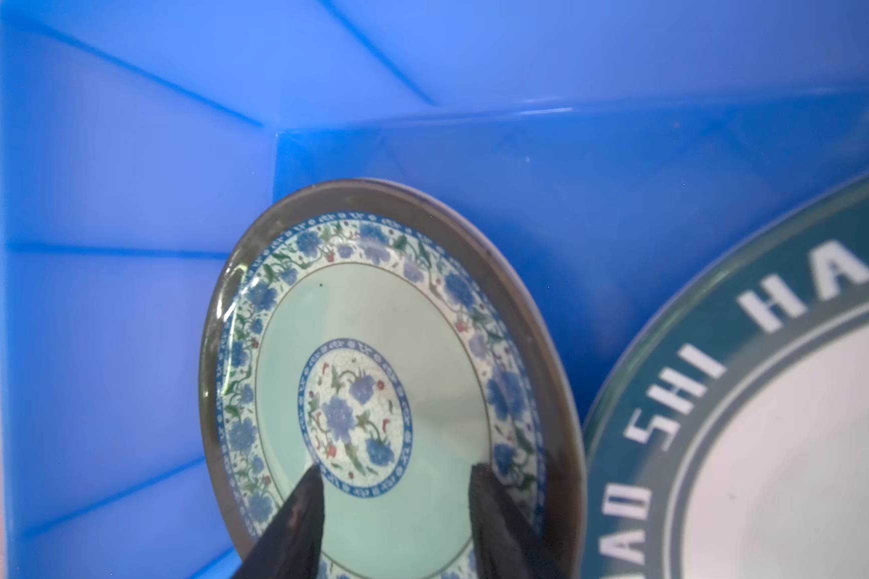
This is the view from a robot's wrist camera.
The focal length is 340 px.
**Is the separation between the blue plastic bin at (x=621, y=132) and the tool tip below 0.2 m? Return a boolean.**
true

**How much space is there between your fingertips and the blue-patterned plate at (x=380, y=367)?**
3.4 cm, roughly.

